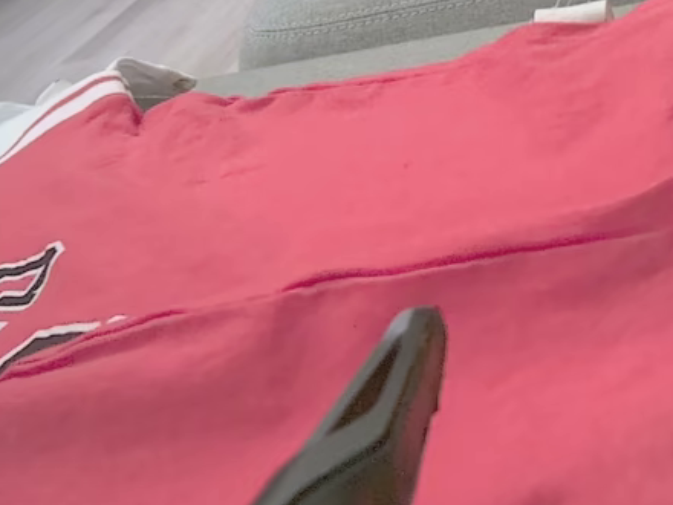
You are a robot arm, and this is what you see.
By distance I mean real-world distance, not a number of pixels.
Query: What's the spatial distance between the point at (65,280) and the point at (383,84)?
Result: roughly 12.3 centimetres
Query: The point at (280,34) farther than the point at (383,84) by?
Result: roughly 26.9 centimetres
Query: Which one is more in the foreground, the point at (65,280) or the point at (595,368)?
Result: the point at (595,368)
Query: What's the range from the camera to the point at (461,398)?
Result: roughly 15.0 centimetres
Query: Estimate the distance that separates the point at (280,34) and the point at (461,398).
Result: roughly 45.4 centimetres
